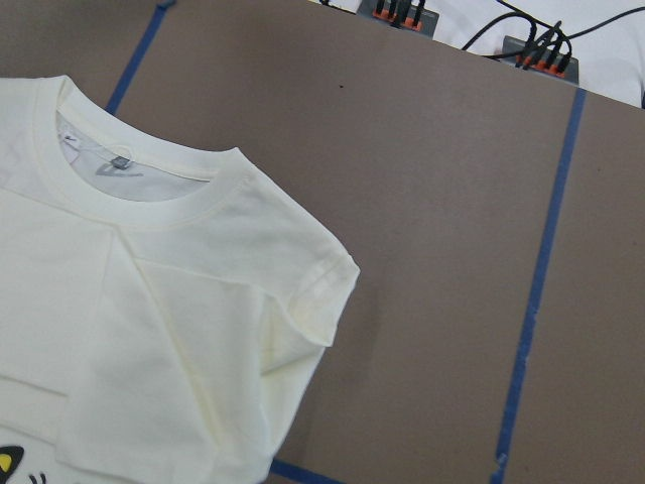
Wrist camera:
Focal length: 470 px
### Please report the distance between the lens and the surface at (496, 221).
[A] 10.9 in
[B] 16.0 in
[B] 16.0 in

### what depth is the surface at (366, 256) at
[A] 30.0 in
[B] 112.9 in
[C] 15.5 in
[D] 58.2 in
[C] 15.5 in

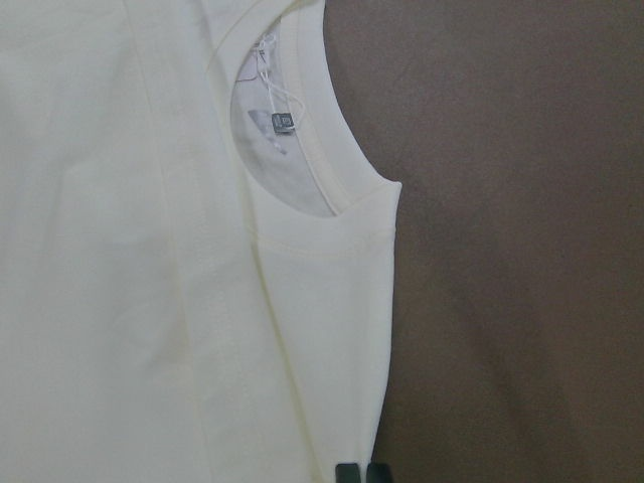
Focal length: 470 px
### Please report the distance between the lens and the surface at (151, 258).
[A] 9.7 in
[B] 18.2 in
[A] 9.7 in

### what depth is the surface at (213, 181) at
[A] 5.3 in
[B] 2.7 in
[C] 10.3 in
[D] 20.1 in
[C] 10.3 in

